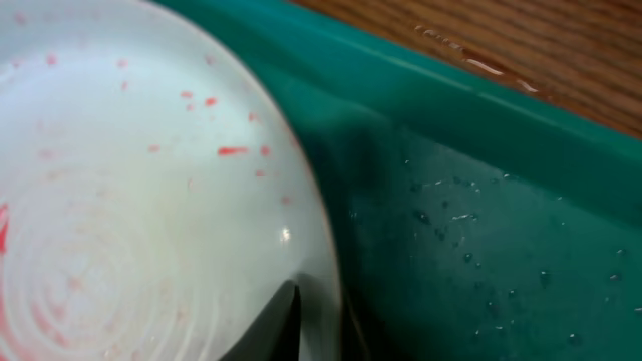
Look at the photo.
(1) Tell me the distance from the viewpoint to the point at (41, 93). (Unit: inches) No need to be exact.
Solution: Estimated at 5 in.
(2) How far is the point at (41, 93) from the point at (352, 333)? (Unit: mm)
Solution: Around 134 mm.
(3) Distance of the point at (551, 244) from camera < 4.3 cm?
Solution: No.
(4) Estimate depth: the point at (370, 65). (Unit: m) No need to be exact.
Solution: I'd estimate 0.09 m.
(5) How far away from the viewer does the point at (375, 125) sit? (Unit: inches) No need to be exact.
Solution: Roughly 4 in.
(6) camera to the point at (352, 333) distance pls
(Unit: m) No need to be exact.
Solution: Depth: 0.06 m.
